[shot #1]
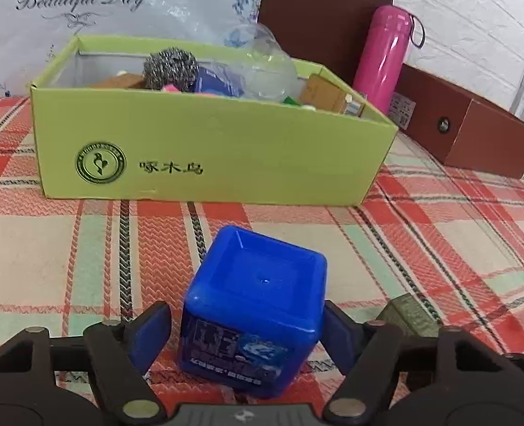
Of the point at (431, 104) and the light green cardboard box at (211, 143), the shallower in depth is the light green cardboard box at (211, 143).
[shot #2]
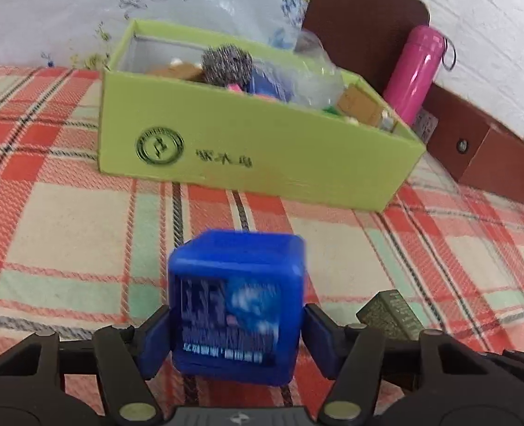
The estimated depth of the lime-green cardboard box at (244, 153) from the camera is 26.6 cm.
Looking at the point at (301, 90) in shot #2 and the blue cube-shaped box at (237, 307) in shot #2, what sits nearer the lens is the blue cube-shaped box at (237, 307) in shot #2.
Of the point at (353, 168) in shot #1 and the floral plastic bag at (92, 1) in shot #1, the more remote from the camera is the floral plastic bag at (92, 1) in shot #1.
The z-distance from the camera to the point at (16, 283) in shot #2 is 15.8 cm.
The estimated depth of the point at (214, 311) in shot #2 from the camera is 12.3 cm.
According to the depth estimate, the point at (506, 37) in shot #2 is 52.0 cm from the camera.
